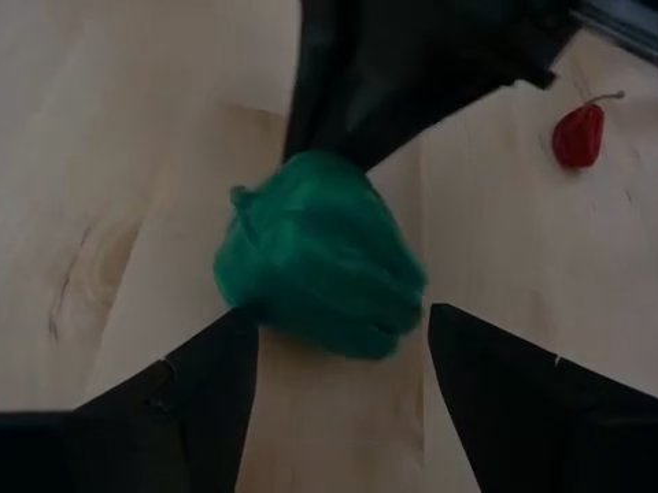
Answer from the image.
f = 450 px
closer to camera: the green toy pepper at column 322, row 254 or point column 632, row 280? Answer: green toy pepper at column 322, row 254
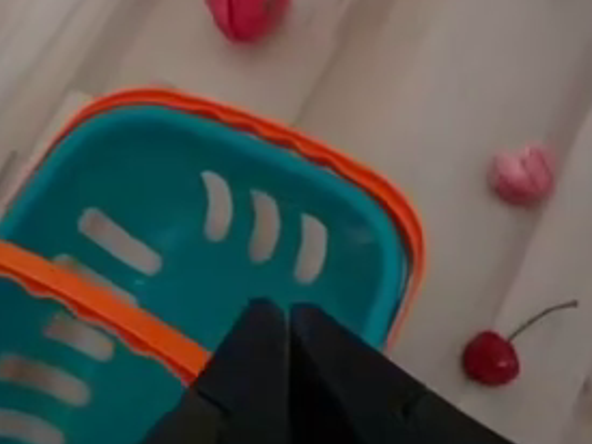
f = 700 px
closer to camera: point column 343, row 192 or the cherry at column 494, row 356? Answer: point column 343, row 192
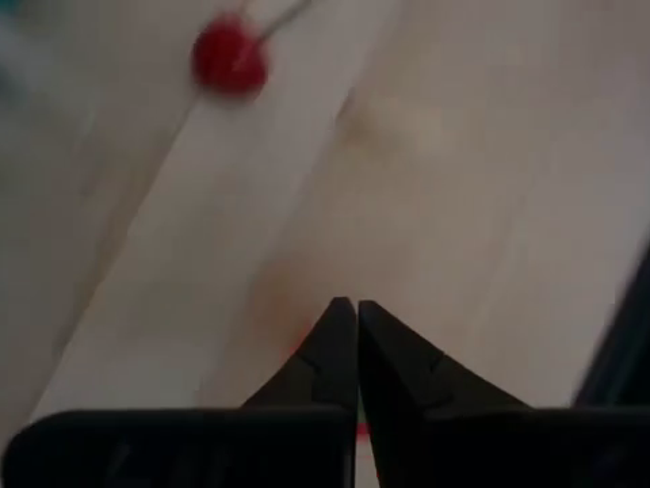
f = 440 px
closer to camera: point column 309, row 100 or point column 564, row 156? Answer: point column 309, row 100
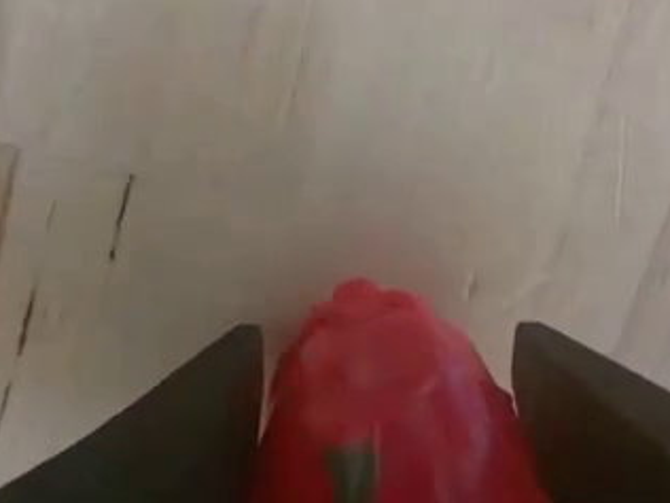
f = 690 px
closer to camera: point column 501, row 35 or the red-pink fruit at column 386, row 461? Answer: red-pink fruit at column 386, row 461
